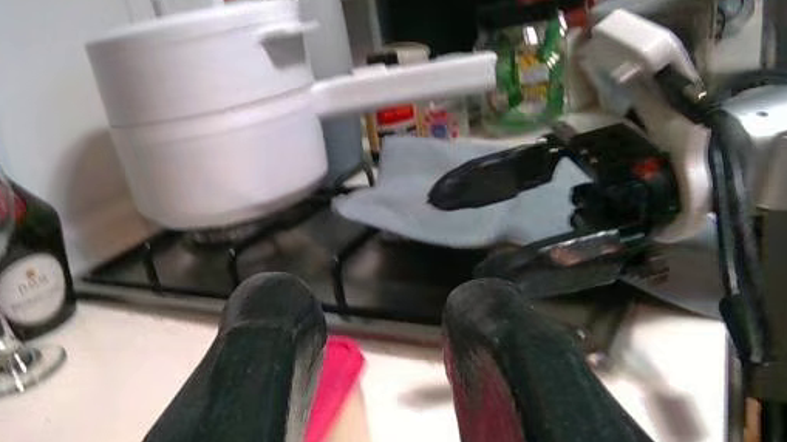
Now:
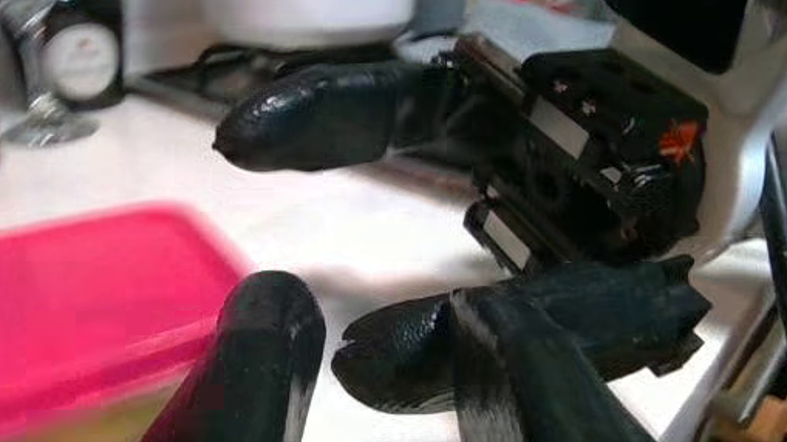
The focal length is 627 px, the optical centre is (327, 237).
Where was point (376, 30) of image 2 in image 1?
[303, 189]
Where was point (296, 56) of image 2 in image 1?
[234, 228]
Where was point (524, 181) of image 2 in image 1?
hidden
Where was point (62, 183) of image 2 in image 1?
[62, 435]
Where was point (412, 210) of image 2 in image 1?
[410, 380]
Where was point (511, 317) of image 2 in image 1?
on the gripper
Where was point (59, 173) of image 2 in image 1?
[53, 423]
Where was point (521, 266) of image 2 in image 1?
out of view
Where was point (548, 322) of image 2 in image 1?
on the gripper
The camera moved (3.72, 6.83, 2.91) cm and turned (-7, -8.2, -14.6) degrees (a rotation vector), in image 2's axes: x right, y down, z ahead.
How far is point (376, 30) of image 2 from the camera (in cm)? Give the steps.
In image 1: (303, 189)
Lens distortion: small
Without the rotation = (303, 189) rotated by (7, 8.2, 14.6) degrees = (416, 118)
Shift in y = 118 − 30 = 88 px
Pixels from centre = 118 − 237 = -119 px
Depth = (focal length × move down − pixels from centre × move ahead) / shift = (627 × 6.83 − (-119) × 2.91) / 88 = (4282.41 − (-346.29)) / 88 = 4628.7 / 88 = 52.6 cm
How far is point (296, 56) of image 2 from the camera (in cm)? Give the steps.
In image 1: (234, 228)
Lens distortion: small
Without the rotation = (234, 228) rotated by (7, 8.2, 14.6) degrees = (338, 140)
Shift in y = 140 − 56 = 84 px
Pixels from centre = 140 − 237 = -97 px
Depth = (focal length × move down − pixels from centre × move ahead) / shift = (627 × 6.83 − (-97) × 2.91) / 84 = (4282.41 − (-282.27)) / 84 = 4564.68 / 84 = 54.3 cm
